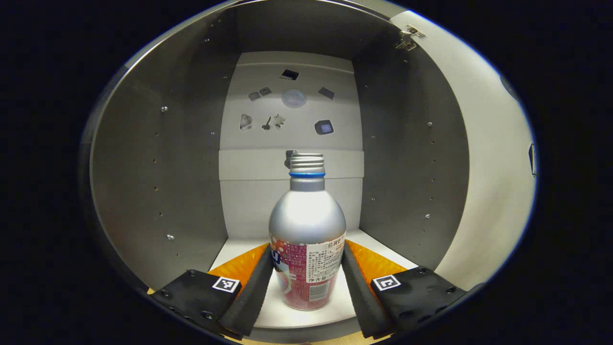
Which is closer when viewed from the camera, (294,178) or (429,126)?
(294,178)

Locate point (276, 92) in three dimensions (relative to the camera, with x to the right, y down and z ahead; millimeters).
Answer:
(-85, -237, 333)

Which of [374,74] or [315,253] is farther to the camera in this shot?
[374,74]

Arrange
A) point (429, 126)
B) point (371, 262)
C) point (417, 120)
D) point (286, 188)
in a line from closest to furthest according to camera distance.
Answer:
point (371, 262) → point (429, 126) → point (417, 120) → point (286, 188)

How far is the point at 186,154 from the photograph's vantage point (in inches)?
6.51

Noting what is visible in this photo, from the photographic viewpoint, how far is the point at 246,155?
0.32 meters

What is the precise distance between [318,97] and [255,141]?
0.20m

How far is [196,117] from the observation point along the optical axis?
0.581ft

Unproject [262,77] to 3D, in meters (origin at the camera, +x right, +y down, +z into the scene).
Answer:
(-0.126, -0.294, 0.320)

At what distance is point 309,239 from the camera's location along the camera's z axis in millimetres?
93

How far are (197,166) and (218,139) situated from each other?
11.7 cm

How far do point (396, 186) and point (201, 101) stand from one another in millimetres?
392

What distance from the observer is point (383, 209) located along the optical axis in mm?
298

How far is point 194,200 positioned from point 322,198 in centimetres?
20.4

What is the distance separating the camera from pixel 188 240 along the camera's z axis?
0.14 metres

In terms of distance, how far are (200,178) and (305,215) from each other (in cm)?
21.5

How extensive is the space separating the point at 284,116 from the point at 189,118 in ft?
0.74

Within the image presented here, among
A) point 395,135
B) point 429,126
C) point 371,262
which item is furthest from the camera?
point 395,135

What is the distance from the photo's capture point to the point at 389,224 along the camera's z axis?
275 millimetres

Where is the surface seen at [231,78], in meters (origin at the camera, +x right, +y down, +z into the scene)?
(-0.208, -0.293, 0.292)

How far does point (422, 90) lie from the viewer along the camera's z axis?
162mm

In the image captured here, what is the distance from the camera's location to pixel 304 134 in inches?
13.93

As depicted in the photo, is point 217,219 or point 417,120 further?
point 217,219
